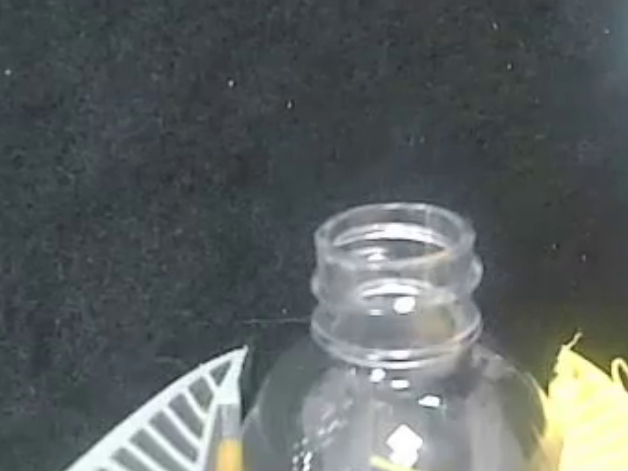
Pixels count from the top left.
How far is the surface at 176,232 to the surface at 332,381?
[A] 3.5cm
[B] 10.9cm
[C] 6.2cm
[D] 2.0cm
C
Note to self: check how much farther the surface at 176,232 is from the camera than the surface at 213,401.
[A] 9.3cm
[B] 4.4cm
[C] 2.1cm
[D] 1.0cm
B
In this image, is the surface at 45,199 over 10cm away from the camera?
[A] No
[B] Yes
B
How far does the camera sit from the surface at 312,145?
[A] 9.5cm
[B] 15.9cm
B
Who's farther from the camera here, the surface at 6,54 or the surface at 326,362?
[A] the surface at 6,54
[B] the surface at 326,362
A
Please report the distance between the lens and the surface at 332,381.
[A] 19.4cm
[B] 11.1cm
B
I'm wondering how far the surface at 45,199 is from the surface at 312,145.
[A] 5.2cm
[B] 1.7cm
[C] 3.0cm
[D] 1.0cm
A
How far would I have to move to get from the surface at 6,54 to the surface at 213,401 in a straight line?
[A] 8.6cm
[B] 12.1cm
[C] 6.1cm
A
